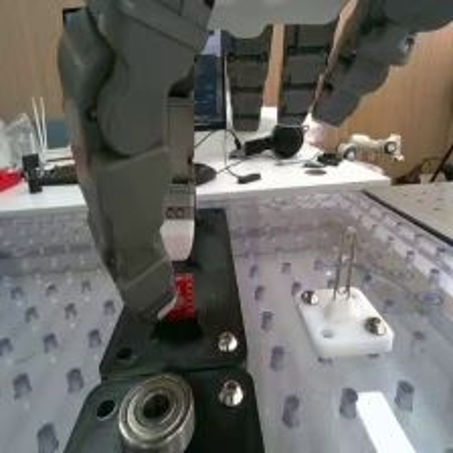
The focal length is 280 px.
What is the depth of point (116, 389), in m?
0.11
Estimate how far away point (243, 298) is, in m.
0.18
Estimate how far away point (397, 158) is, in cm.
241.9
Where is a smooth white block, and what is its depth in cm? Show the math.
Pixel: (348, 336)
Opposite edges: (304, 326), (382, 317)
Apparent size = √((382 − 304)² + (326 − 317)²) = 79 px
True size ≈ 3.9 cm
Distance from the camera = focal length × true size ÷ apparent size = 280 × 3.9 ÷ 79 = 13.8 cm
